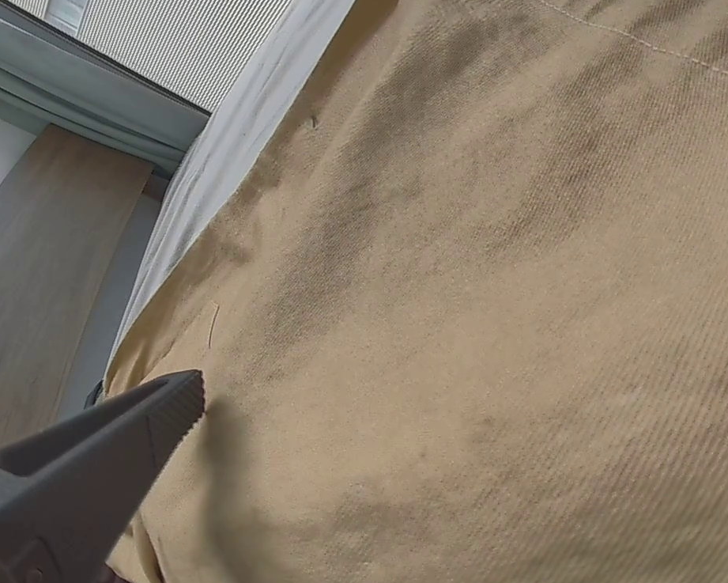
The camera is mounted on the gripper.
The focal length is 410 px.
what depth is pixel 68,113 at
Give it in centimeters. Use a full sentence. Measured from the camera, pixel 68,113 is 102.6 centimetres away.
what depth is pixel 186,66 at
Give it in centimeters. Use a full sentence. Measured from the camera, pixel 186,66 is 106.4 centimetres away.
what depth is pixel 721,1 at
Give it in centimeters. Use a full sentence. Measured from the camera, pixel 721,1 is 5.6 centimetres away.
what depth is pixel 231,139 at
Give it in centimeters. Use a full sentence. Measured from the camera, pixel 231,139 is 57.0 centimetres away.
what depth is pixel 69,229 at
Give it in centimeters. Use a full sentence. Measured from the camera, pixel 69,229 is 101.1 centimetres away.
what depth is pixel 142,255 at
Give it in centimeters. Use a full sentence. Measured from the camera, pixel 142,255 is 112.2 centimetres away.
